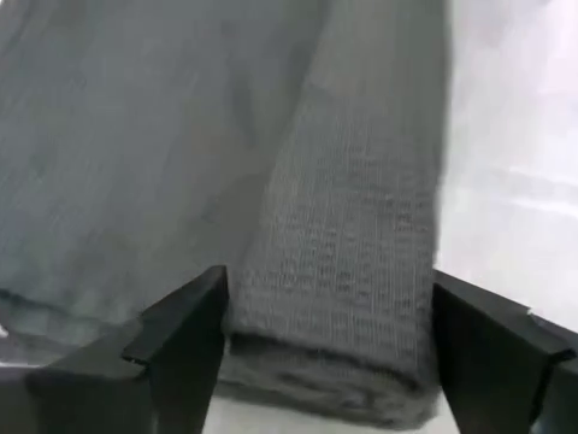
* **the point at x=550, y=193–the point at x=16, y=109 distance (millimetres):** 259
* **the point at x=466, y=212–the point at x=190, y=376 distance (millimetres):** 155
* **the point at x=361, y=376–the point at x=416, y=293 distance (millimetres):** 23
